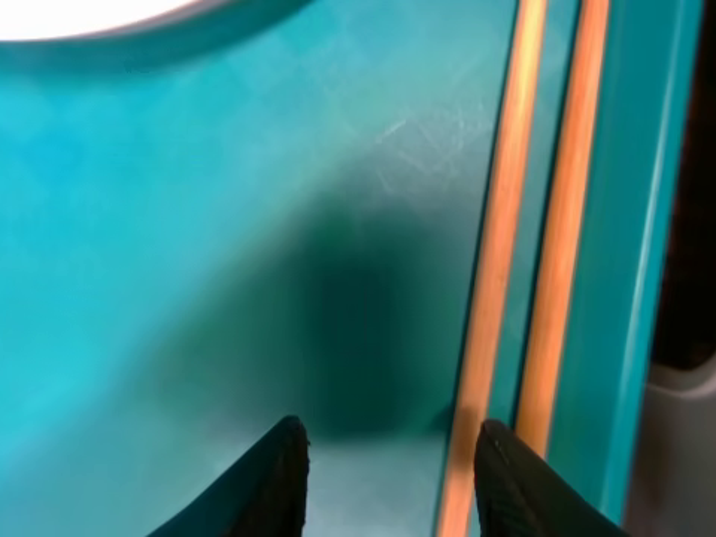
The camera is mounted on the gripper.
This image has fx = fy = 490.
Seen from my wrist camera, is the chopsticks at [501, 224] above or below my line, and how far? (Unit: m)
up: 0.034
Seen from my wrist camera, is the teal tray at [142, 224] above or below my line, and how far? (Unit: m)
up: 0.033
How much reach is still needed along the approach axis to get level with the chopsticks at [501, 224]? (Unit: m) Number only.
0.033
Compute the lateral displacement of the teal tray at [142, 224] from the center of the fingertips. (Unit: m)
left: 0.058
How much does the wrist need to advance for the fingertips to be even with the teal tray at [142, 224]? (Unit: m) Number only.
0.034
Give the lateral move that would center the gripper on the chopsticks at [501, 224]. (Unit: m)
right: 0.026
